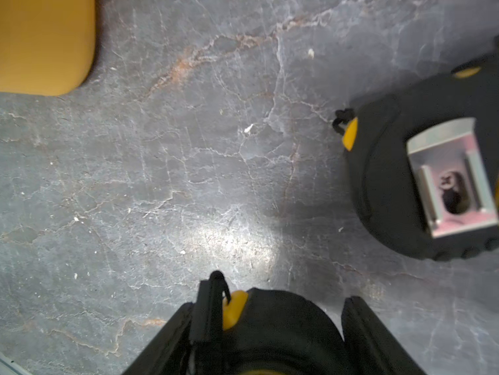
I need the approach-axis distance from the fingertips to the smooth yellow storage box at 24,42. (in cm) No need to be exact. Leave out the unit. 7
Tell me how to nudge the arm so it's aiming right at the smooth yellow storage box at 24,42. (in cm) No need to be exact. left 13; up 10
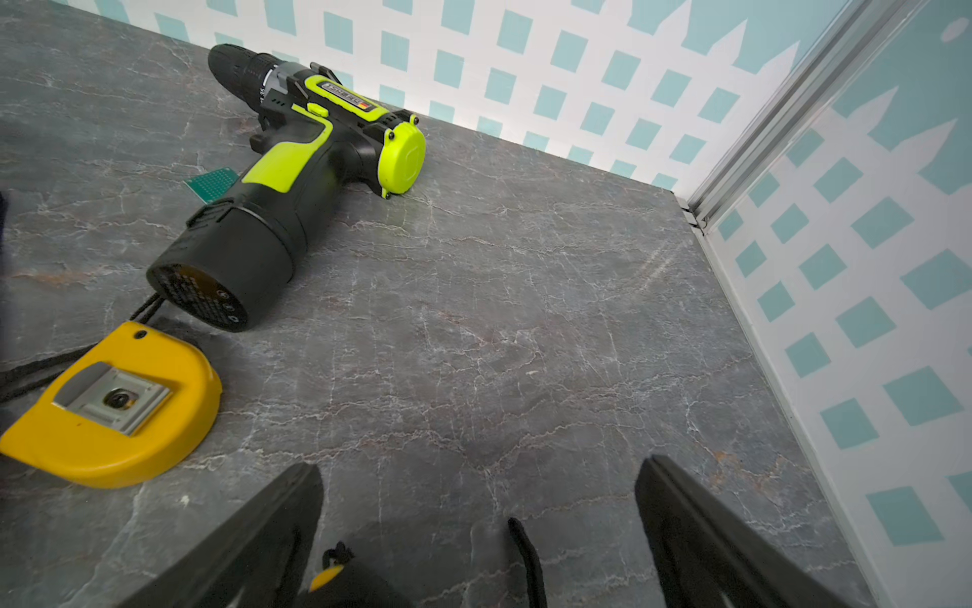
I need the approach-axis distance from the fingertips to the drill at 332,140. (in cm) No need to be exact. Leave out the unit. 19
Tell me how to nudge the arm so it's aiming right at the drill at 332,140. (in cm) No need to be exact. left 10; up 7
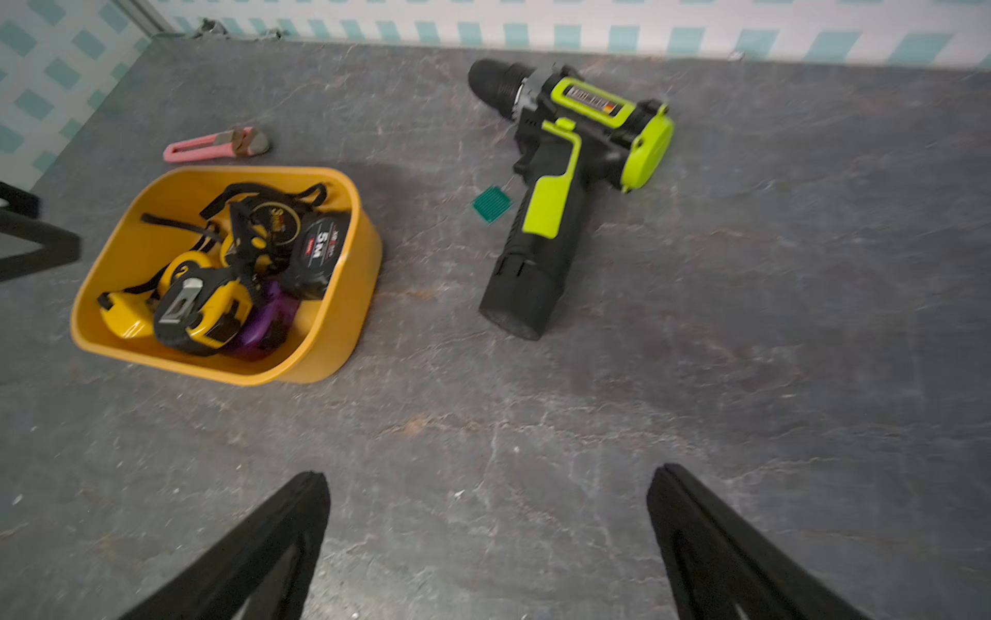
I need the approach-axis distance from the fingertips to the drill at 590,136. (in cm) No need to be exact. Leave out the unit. 23
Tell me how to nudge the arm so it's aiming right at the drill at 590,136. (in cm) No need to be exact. right 8; up 7
